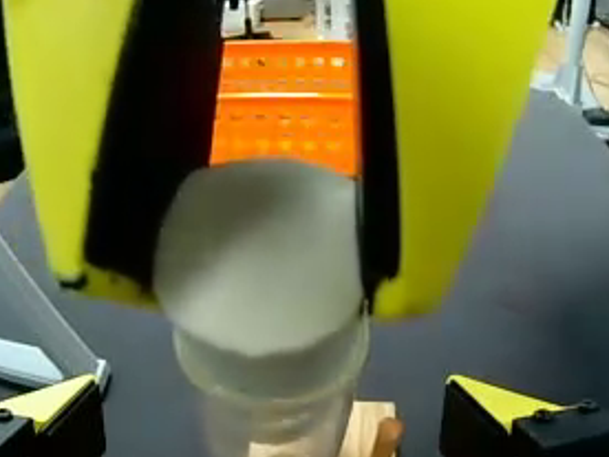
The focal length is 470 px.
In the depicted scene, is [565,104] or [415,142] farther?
[565,104]

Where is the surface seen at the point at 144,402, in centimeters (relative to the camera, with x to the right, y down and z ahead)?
(-9.6, 10.8, 26.2)

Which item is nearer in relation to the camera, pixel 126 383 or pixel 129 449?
pixel 129 449

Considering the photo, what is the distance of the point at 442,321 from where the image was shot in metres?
0.309

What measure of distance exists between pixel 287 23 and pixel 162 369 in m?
3.658

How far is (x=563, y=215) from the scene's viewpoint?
1.296 feet

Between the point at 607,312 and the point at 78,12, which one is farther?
the point at 607,312

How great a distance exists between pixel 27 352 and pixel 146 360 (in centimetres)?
8.6

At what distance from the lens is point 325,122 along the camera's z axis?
396mm

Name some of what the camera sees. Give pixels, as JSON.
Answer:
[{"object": "clear test tube", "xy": [261, 321]}]

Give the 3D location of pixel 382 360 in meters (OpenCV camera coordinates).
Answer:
(0.050, 0.084, 0.287)

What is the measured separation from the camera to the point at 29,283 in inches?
8.55

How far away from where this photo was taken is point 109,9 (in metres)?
0.058

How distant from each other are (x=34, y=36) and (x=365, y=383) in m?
0.262

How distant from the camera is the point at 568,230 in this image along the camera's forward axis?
378mm

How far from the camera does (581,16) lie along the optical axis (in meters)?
1.850

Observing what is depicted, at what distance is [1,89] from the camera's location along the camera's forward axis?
1.013 meters
